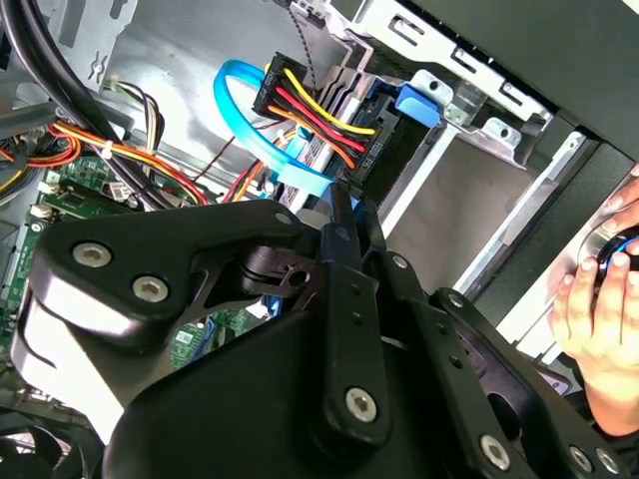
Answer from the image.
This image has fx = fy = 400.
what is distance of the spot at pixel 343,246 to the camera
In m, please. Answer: approximately 0.113 metres
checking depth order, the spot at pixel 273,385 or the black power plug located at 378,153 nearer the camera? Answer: the spot at pixel 273,385
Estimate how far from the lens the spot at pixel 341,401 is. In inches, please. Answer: approximately 2.5 inches
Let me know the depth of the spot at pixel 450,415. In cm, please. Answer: approximately 7.0 centimetres
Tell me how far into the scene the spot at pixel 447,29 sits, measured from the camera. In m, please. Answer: approximately 0.130 metres
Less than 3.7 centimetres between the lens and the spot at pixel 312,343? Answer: no
